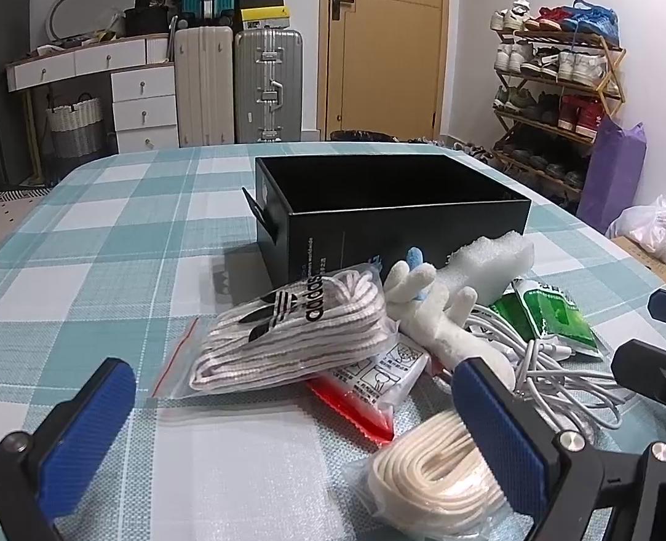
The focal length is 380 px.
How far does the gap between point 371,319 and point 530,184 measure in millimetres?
1825

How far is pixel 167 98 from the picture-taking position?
5.425 feet

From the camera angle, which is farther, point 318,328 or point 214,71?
point 214,71

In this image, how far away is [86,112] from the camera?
1.557 meters

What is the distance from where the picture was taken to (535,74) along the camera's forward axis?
4.417 ft

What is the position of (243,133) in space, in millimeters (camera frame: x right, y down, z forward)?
(-462, -725, 1861)

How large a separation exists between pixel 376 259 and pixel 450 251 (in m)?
0.051

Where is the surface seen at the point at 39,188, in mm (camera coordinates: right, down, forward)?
(-1646, -449, 1618)

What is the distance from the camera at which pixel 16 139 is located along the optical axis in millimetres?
1532

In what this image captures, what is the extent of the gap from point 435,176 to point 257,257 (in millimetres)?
173

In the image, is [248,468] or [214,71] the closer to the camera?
[248,468]

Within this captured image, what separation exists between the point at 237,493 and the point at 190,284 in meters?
0.162

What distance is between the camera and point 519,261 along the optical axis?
22.9 cm

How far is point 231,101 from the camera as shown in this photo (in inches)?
68.94

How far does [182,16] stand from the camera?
1.488 metres

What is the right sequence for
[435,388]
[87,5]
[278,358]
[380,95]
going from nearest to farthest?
[278,358] < [435,388] < [87,5] < [380,95]

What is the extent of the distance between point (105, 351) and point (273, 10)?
6.627ft

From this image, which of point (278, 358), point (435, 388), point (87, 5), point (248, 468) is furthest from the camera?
point (87, 5)

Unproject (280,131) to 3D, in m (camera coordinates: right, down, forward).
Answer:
(-0.268, -0.736, 1.889)

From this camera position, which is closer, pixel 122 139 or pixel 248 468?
pixel 248 468

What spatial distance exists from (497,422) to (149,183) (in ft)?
1.531

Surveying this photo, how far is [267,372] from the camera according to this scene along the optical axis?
0.547 feet

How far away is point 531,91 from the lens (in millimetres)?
1609
